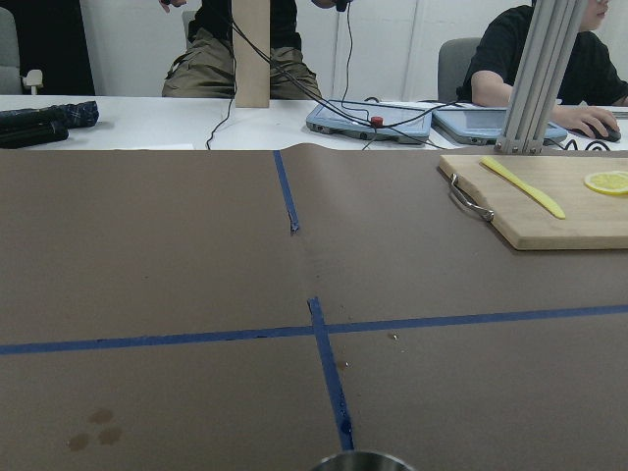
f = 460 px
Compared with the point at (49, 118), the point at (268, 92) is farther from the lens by 0.29 metres.
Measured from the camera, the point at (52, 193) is 0.54 metres away.
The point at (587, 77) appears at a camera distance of 1.56 metres.
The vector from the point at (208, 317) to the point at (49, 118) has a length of 0.80 metres.
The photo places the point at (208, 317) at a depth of 0.37 metres.
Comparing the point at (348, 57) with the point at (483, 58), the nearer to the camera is the point at (483, 58).
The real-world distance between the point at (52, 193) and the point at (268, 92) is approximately 0.80 metres.
